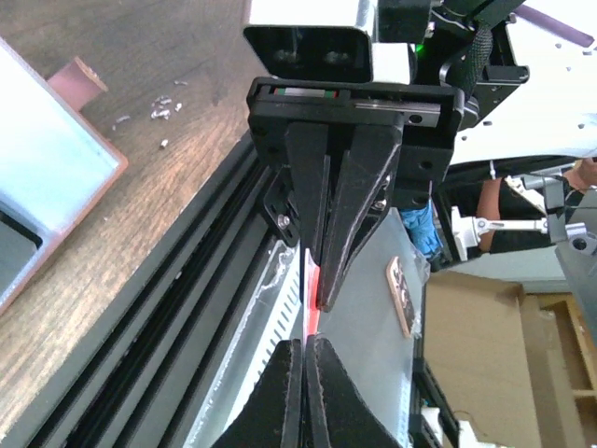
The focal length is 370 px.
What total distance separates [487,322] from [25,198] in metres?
3.421

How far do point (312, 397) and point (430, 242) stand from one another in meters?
0.865

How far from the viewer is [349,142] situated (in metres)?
0.167

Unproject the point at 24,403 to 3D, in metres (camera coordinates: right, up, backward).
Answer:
(-0.138, -0.087, -0.179)

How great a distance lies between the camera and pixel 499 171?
67.1 centimetres

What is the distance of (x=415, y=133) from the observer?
0.175 m

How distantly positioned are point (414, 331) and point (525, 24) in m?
0.605

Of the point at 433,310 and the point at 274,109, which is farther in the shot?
the point at 433,310

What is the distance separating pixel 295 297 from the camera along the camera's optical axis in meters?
0.397

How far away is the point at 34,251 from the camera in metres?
0.185

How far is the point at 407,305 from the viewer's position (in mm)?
717

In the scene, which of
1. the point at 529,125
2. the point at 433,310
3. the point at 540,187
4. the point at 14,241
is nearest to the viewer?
the point at 14,241

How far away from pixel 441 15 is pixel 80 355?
0.276 m

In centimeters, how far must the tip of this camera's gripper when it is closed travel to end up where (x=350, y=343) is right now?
42.4

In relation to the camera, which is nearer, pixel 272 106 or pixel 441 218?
pixel 272 106

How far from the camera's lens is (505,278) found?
324.6 cm

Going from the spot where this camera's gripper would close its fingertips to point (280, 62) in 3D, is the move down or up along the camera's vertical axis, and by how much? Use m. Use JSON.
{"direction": "up", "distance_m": 0.094}

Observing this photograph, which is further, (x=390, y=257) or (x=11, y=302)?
(x=390, y=257)

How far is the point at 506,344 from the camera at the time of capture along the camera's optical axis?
9.472ft

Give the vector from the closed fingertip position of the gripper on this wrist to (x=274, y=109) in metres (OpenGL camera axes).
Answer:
(-0.013, 0.089, -0.074)

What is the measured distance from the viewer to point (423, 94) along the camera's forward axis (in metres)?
0.163

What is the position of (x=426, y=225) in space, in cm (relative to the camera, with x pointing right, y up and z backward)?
(28.8, 0.4, -84.5)

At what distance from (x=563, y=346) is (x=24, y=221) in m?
3.682

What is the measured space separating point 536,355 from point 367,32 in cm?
354.0

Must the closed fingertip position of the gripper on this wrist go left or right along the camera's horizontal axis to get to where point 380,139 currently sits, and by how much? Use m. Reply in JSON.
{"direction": "right", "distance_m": 0.032}

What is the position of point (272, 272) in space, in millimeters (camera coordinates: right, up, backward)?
(-30, -45, -370)

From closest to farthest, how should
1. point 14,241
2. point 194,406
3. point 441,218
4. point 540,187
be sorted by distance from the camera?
point 14,241
point 194,406
point 540,187
point 441,218
